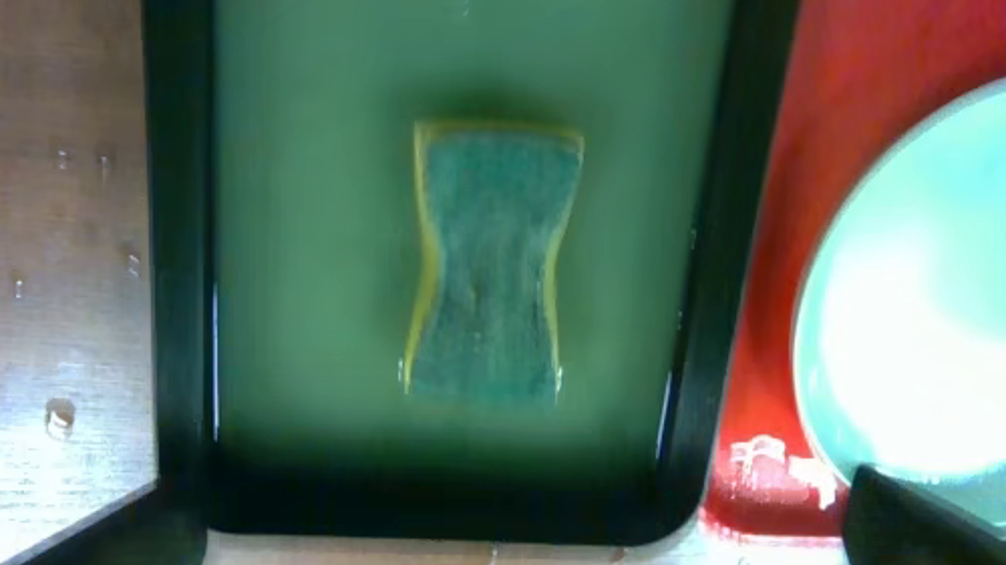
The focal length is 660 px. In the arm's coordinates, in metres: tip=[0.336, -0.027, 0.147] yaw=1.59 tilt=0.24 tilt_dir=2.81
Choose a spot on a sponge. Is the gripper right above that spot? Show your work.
Sponge: at (497, 169)
Going straight down, the gripper lands at: (494, 289)
Error right in the image ~ 0.001 m
Error up in the image ~ 0.039 m
Image right, in the arm's axes = (cos(yaw), sin(yaw)) = (cos(1.59), sin(1.59)) = (-0.019, 1.000)
Image up, in the arm's axes = (-sin(yaw), cos(yaw)) = (-1.000, -0.019)
Move = error right * image right + error up * image up = 0.001 * (-0.019, 1.000) + 0.039 * (-1.000, -0.019) = (-0.039, 0.000) m
New position = tip + move = (0.336, -0.027) + (-0.039, 0.000) = (0.297, -0.027) m
Length of the move = sqrt((-0.039)**2 + 0.000**2) = 0.039 m
Lined up (within 0.02 m)? 0.039 >= 0.02, so no
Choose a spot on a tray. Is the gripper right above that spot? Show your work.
Tray: at (950, 5)
Going straight down, the gripper lands at: (494, 289)
Error right in the image ~ 0.167 m
Error up in the image ~ 0.098 m
Image right, in the arm's axes = (cos(yaw), sin(yaw)) = (cos(1.59), sin(1.59)) = (-0.019, 1.000)
Image up, in the arm's axes = (-sin(yaw), cos(yaw)) = (-1.000, -0.019)
Move = error right * image right + error up * image up = 0.167 * (-0.019, 1.000) + 0.098 * (-1.000, -0.019) = (-0.101, 0.165) m
New position = tip + move = (0.336, -0.027) + (-0.101, 0.165) = (0.235, 0.138) m
Length of the move = sqrt((-0.101)**2 + 0.165**2) = 0.193 m
Lined up (within 0.02 m)? 0.193 >= 0.02, so no
